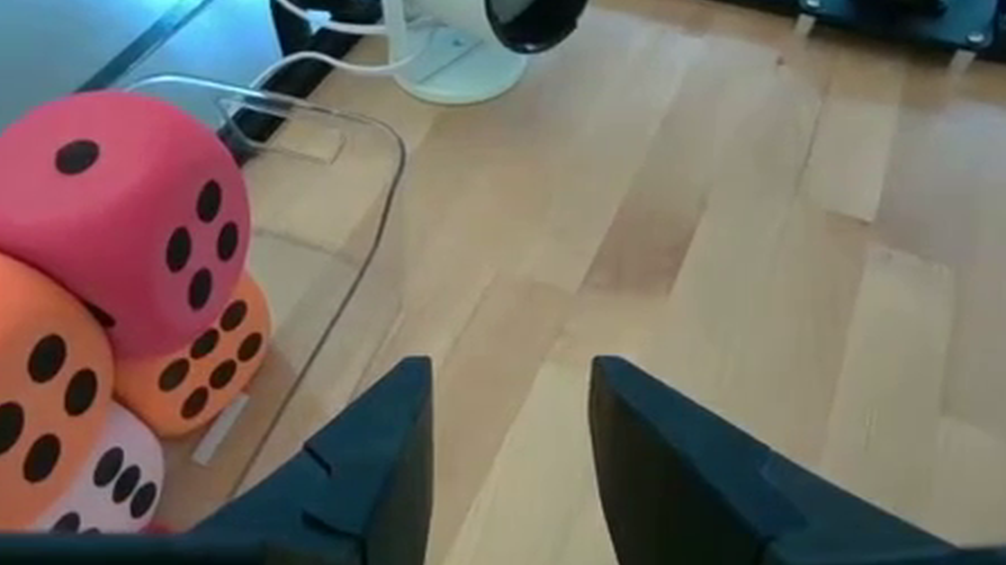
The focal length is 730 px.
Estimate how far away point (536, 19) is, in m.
0.46
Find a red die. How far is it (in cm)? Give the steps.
Position in the image: (102, 194)
Edge pixels: (11, 127), (231, 291)
Apparent span = √((231 - 11)² + (291 - 127)²) = 274 px
True span ≈ 10.0 cm
Depth = focal length · true span / apparent span = 730 · 10.0 / 274 = 26.6 cm
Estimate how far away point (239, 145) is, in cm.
50.7
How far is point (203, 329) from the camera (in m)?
0.29
